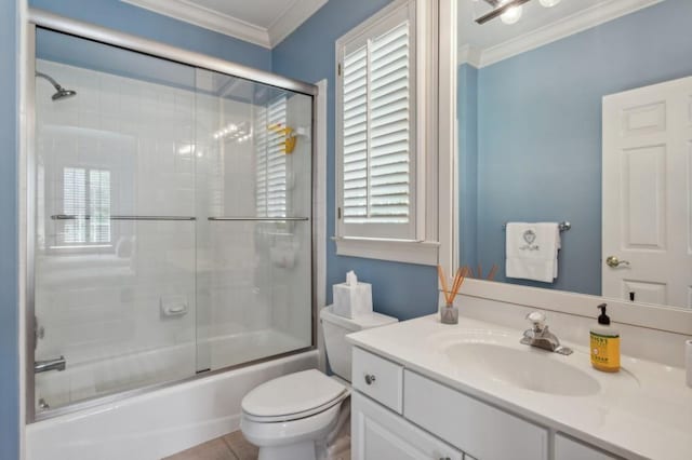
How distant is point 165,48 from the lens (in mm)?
1835

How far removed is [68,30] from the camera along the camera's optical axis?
158 centimetres

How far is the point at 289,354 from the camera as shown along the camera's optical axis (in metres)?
2.24

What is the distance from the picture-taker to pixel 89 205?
204cm

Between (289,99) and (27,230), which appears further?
(289,99)

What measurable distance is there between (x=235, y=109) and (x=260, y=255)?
978mm

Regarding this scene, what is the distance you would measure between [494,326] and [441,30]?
121 cm

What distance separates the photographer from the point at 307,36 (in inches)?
96.2

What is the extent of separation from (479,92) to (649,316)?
0.94 meters

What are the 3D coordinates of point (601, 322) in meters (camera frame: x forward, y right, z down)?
(0.98, 0.69, 0.25)

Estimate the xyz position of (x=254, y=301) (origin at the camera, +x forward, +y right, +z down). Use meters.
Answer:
(2.50, -0.63, 0.50)

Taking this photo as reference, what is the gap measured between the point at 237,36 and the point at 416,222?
215cm

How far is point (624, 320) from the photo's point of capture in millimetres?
1029

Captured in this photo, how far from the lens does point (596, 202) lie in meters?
1.10

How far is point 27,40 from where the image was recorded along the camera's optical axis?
1.47 metres

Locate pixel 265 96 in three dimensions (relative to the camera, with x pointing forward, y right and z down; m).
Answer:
(2.30, -0.51, -0.85)

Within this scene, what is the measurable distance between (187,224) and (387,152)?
4.63 feet

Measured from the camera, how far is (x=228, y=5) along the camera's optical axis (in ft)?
8.14

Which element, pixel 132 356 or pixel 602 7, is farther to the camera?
pixel 132 356

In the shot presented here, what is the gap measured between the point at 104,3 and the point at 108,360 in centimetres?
216

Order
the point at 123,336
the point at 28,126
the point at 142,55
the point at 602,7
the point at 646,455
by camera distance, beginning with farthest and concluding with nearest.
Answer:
the point at 123,336 → the point at 142,55 → the point at 28,126 → the point at 602,7 → the point at 646,455

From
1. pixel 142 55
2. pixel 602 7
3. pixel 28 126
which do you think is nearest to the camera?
pixel 602 7

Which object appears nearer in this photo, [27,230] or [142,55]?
[27,230]
